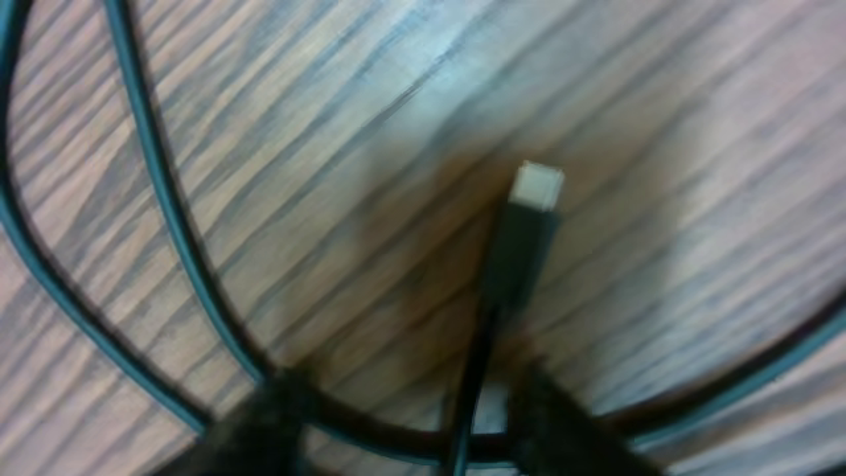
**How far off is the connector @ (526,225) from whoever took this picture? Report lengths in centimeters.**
Approximately 8 cm.

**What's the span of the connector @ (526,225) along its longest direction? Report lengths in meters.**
Maybe 0.03 m.

